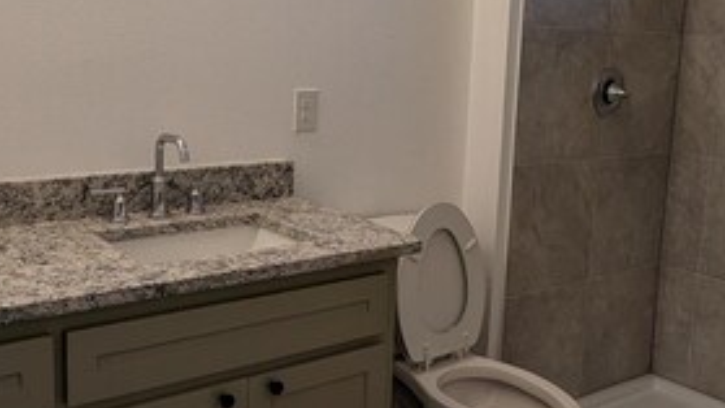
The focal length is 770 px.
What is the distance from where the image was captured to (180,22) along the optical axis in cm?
189

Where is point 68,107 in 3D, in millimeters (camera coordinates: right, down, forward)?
(-700, -229, 1768)

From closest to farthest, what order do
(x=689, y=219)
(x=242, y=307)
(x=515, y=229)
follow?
1. (x=242, y=307)
2. (x=515, y=229)
3. (x=689, y=219)

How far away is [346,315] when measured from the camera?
68.5 inches

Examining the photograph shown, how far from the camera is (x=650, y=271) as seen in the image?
3123 millimetres

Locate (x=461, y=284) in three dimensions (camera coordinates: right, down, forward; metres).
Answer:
(0.29, 0.24, 2.39)

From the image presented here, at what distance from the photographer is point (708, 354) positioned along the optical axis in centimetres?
308

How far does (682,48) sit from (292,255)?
204cm

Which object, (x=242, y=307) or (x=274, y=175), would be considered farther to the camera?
(x=274, y=175)

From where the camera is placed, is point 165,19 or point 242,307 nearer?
point 242,307

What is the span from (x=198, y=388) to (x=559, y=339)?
1.65 meters

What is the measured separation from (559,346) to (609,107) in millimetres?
850

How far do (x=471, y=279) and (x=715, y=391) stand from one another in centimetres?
129

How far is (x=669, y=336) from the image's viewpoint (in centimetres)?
317

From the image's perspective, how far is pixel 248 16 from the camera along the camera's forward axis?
2007 mm

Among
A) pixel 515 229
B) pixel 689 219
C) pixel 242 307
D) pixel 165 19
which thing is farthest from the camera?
pixel 689 219

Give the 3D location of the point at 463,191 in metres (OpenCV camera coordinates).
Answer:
(0.32, -0.05, 2.60)

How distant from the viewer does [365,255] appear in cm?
172

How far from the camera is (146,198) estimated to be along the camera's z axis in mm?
1906

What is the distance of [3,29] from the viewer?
1641mm

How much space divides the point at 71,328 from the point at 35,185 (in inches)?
21.0

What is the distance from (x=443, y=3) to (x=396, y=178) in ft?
1.86
